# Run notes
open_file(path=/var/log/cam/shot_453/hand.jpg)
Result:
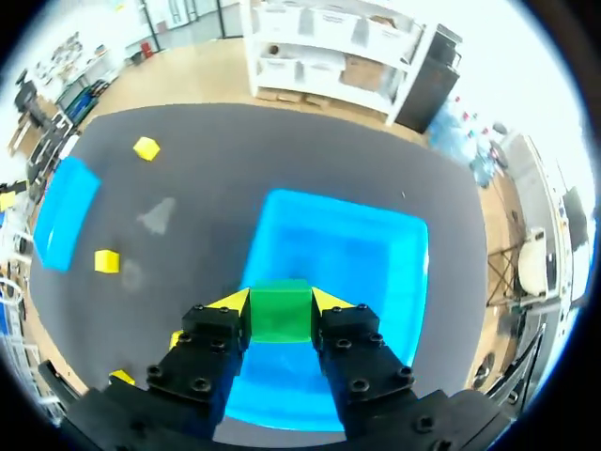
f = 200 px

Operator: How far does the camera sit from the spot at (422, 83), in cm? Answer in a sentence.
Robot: The depth of the spot at (422, 83) is 86.7 cm.
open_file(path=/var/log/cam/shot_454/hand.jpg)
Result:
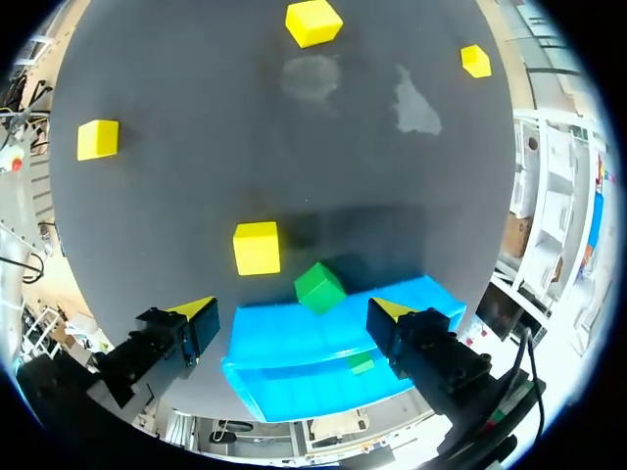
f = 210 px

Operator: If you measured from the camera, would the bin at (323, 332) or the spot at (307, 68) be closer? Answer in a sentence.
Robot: Comparing the bin at (323, 332) with the spot at (307, 68), the nearer to the camera is the spot at (307, 68).
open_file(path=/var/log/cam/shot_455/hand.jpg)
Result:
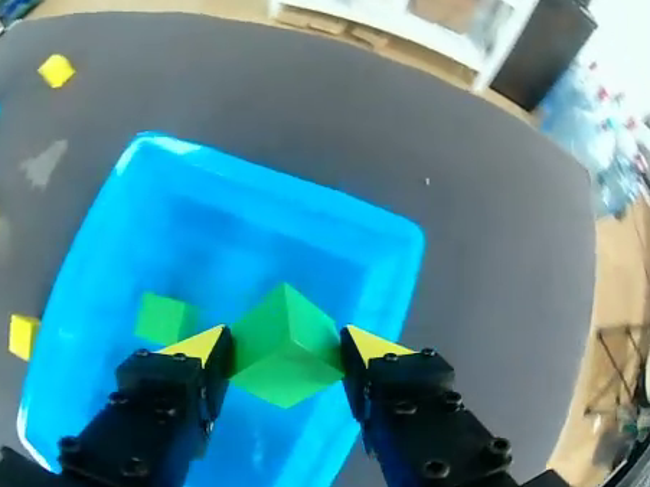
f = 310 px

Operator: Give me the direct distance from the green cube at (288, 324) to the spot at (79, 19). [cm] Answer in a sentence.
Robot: Measured point to point, the green cube at (288, 324) and the spot at (79, 19) are 59.1 cm apart.
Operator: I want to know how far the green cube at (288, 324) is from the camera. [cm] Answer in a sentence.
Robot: The estimated depth of the green cube at (288, 324) from the camera is 9.8 cm.
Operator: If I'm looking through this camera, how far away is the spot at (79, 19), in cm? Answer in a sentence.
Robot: The depth of the spot at (79, 19) is 27.7 cm.
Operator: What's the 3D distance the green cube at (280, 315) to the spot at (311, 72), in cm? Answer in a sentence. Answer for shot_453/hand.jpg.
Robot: The distance from the green cube at (280, 315) to the spot at (311, 72) is 143.7 cm.
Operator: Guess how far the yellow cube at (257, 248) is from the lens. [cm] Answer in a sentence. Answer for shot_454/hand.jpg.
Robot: The z-distance from the camera to the yellow cube at (257, 248) is 13.0 cm.
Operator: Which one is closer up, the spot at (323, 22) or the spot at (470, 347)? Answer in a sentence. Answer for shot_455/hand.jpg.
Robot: Between the spot at (323, 22) and the spot at (470, 347), the one closer to the camera is the spot at (470, 347).
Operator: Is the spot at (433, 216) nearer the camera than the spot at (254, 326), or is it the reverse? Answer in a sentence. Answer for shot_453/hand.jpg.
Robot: Comparing how far the spot at (433, 216) and the spot at (254, 326) are from the camera, the nearer is the spot at (254, 326).
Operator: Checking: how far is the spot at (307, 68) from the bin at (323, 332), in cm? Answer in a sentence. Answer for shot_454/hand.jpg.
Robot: The bin at (323, 332) lies at a distance from the spot at (307, 68) of about 20.3 cm.
